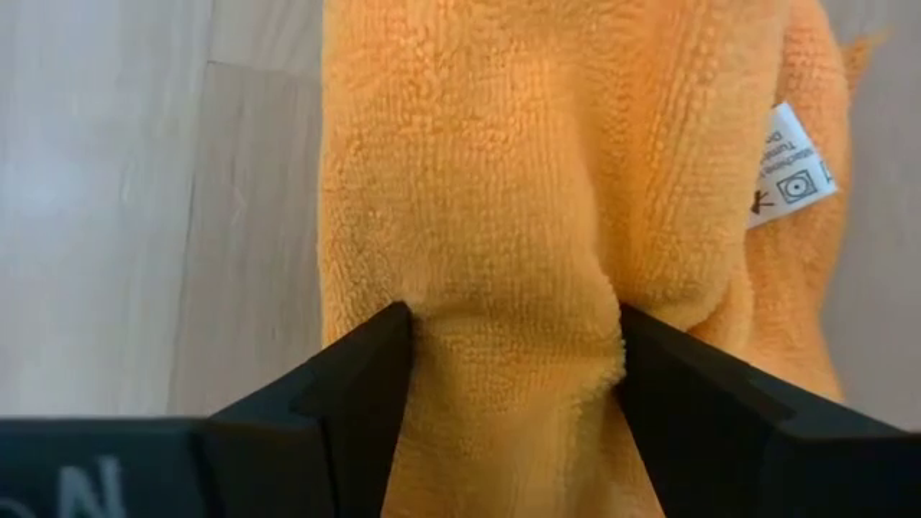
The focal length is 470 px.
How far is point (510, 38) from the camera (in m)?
0.088
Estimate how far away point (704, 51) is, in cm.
8.3
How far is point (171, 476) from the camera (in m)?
0.037
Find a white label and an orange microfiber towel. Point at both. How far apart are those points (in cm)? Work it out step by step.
White label: at (795, 177), depth ≈ 10.0 cm
Orange microfiber towel: at (544, 130), depth ≈ 8.9 cm
Difference in the image plane ≈ 5.7 cm
Depth difference = 10.0 - 8.9 = 1.1 cm
Straight-line distance = √(difference in the image plane² + depth difference²) = √(5.7² + 1.1²) = 5.8 cm
